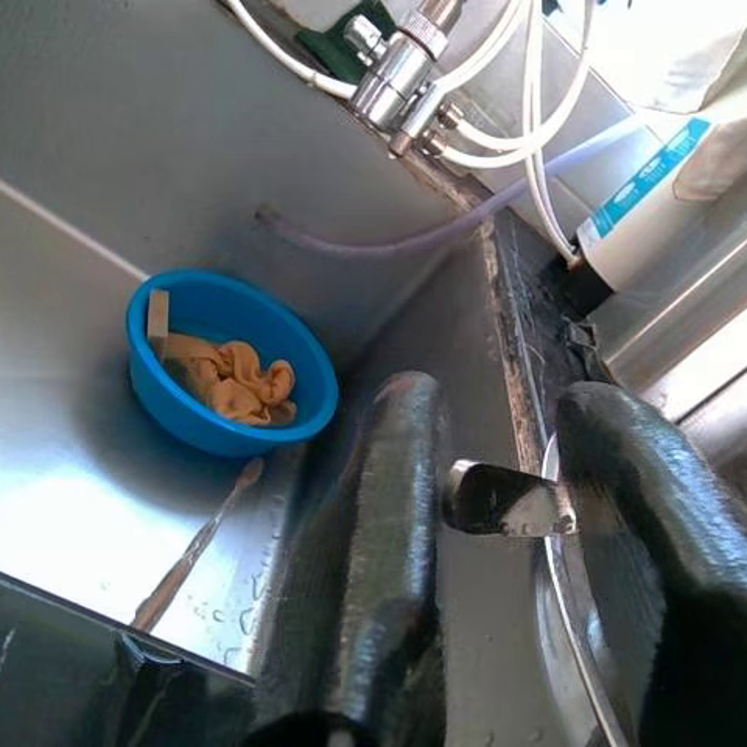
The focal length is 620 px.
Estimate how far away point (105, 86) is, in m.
0.439
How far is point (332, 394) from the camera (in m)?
0.489
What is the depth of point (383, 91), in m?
0.292
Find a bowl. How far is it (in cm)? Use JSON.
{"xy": [213, 307], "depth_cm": 49.5}
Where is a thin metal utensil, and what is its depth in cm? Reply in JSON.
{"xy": [151, 607], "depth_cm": 34.8}
